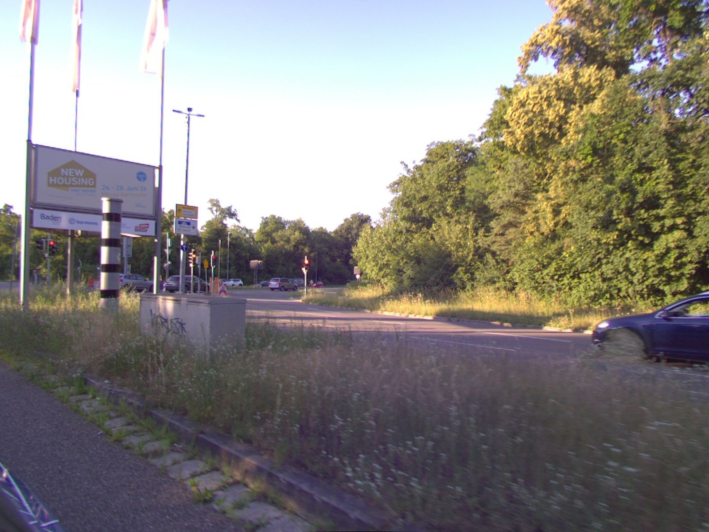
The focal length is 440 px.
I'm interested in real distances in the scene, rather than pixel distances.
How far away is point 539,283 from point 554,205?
4150 millimetres

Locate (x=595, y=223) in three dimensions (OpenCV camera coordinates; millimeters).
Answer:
(10785, -1838, 19512)

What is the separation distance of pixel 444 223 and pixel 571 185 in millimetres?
9344

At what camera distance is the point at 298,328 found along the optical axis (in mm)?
8433

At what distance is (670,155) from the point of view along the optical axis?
18132mm

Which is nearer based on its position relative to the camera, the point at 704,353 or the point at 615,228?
the point at 704,353

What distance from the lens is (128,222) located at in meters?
13.1

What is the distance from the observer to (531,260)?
23.9 meters

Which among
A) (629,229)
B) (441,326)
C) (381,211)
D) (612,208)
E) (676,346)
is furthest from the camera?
(381,211)

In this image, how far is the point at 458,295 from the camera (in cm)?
2739

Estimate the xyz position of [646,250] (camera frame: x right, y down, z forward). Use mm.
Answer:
(12220, -622, 18194)

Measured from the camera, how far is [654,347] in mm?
8431

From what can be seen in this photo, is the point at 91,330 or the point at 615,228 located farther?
the point at 615,228

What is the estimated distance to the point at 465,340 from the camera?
1156 cm

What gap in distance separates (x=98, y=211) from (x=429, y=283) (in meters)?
21.1

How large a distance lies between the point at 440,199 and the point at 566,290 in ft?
43.6

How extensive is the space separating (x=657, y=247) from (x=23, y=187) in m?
21.8

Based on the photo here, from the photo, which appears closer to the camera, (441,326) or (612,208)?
(441,326)

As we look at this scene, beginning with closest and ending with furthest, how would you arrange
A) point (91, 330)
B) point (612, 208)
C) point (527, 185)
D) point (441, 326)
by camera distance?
1. point (91, 330)
2. point (441, 326)
3. point (612, 208)
4. point (527, 185)

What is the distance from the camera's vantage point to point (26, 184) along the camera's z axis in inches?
446

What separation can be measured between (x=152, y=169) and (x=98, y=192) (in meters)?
1.69

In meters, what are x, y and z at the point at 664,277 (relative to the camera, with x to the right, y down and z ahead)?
(13.43, 0.49, 18.82)

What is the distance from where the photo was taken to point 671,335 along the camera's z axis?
8316mm
